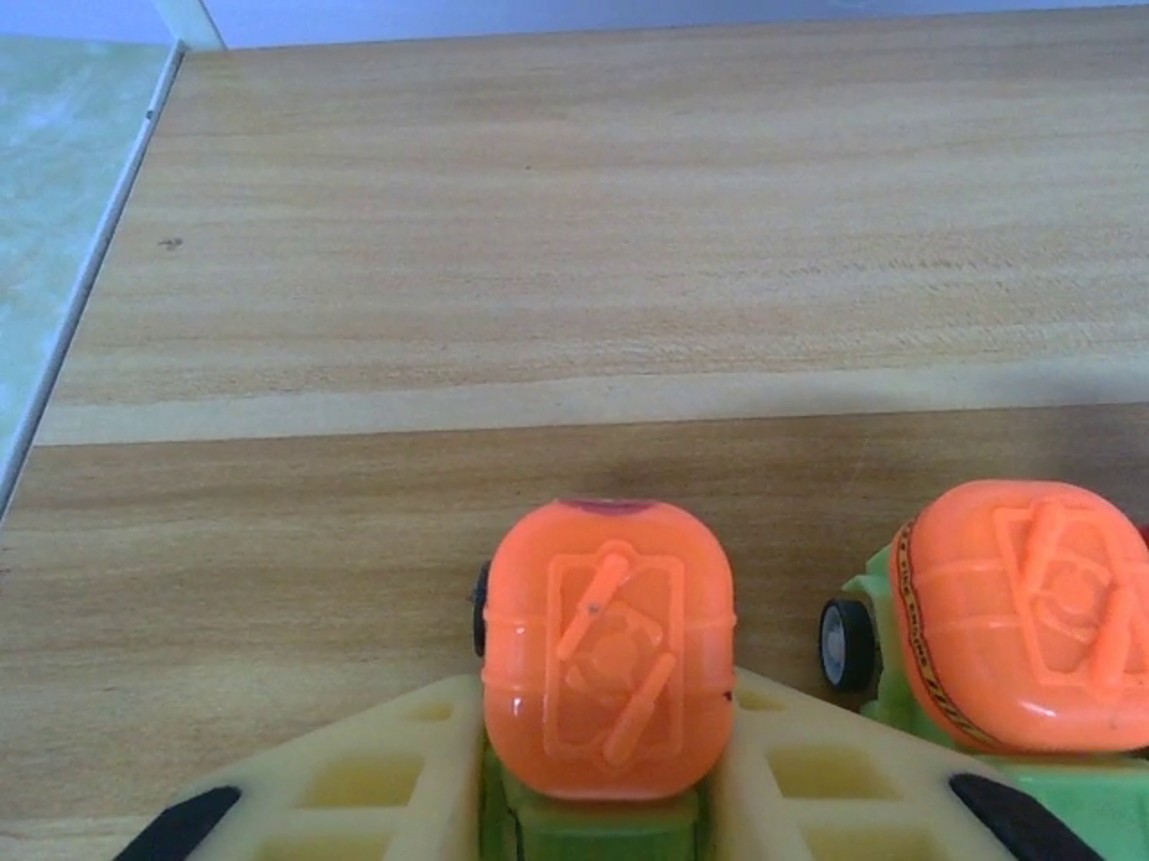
To pick up the orange-topped block at [607, 664], how wide is it across?
=> Around 2.3 cm, I'd say.
Can you tell how far the orange-topped block at [607, 664] is from the camera?
=> Somewhere near 6.3 cm.
